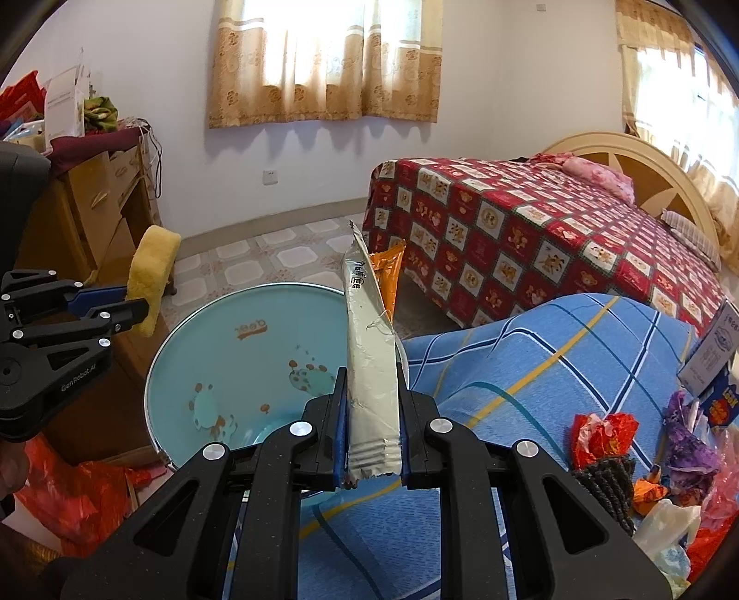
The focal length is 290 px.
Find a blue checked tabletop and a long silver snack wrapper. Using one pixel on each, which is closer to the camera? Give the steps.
Blue checked tabletop: pixel (530, 369), depth ≈ 20.3 cm
Long silver snack wrapper: pixel (371, 360), depth ≈ 10.5 cm
Depths: 10.5 < 20.3
Closer to the camera: long silver snack wrapper
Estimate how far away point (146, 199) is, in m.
0.869
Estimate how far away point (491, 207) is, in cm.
66.3
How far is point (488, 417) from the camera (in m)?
0.173
